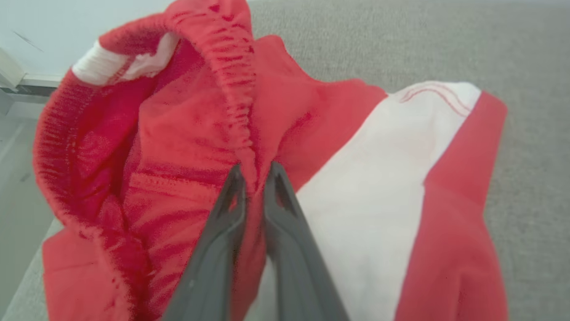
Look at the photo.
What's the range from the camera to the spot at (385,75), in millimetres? approximately 188 millimetres
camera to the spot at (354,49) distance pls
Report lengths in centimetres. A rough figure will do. approximately 21 centimetres
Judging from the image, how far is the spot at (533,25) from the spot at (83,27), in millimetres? approximately 581 millimetres
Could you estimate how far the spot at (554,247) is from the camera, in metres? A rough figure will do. approximately 0.13 metres
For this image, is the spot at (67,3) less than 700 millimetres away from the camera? yep
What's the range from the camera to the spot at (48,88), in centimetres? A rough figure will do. approximately 61 centimetres
